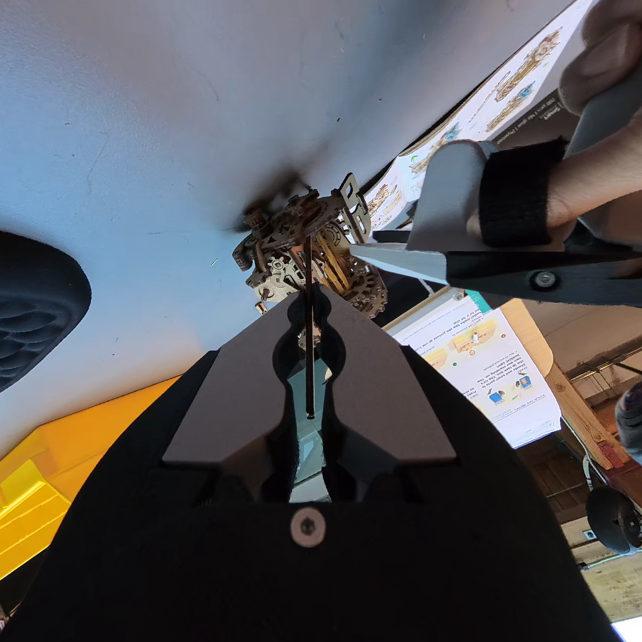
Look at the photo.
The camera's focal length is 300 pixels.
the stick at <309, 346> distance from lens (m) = 0.129
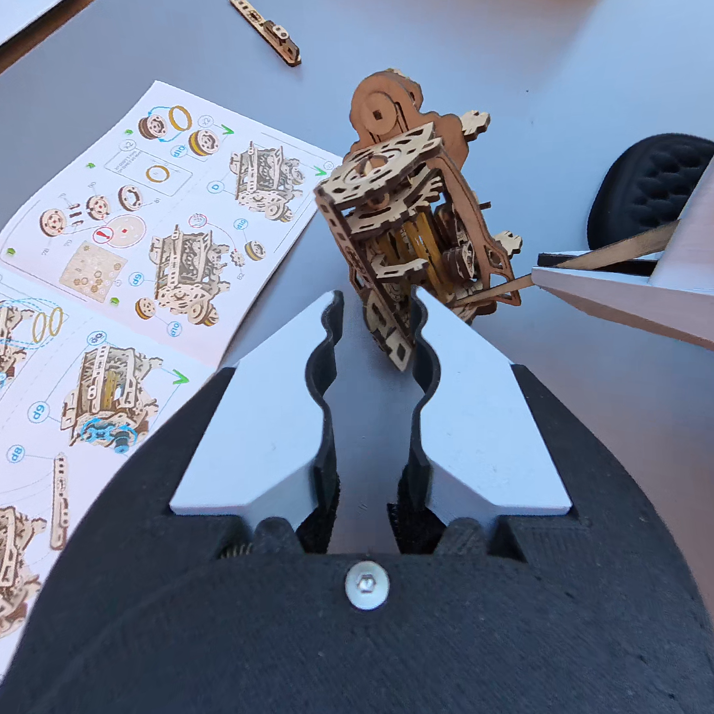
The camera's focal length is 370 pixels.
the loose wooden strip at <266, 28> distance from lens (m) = 0.247
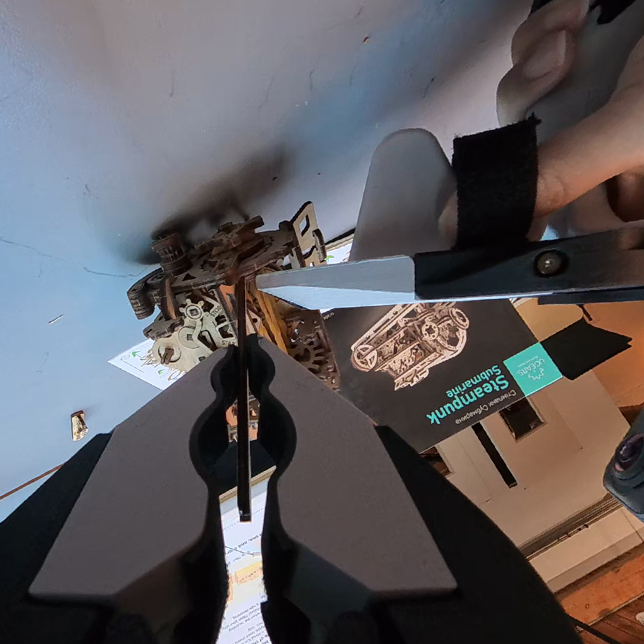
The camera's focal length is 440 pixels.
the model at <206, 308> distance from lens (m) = 0.176
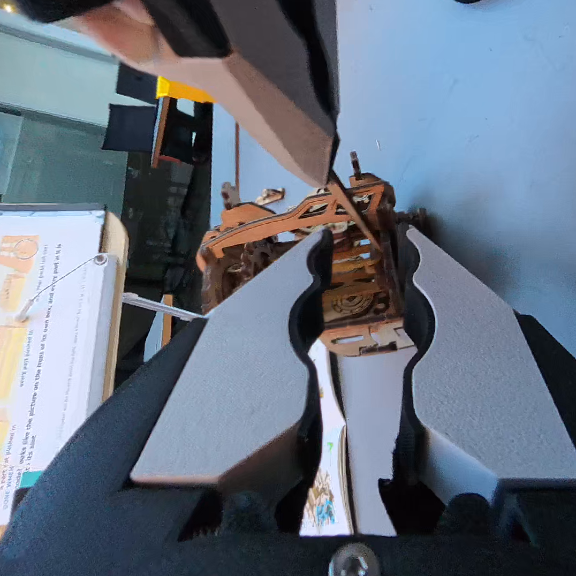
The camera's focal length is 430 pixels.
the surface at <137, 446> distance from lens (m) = 0.076
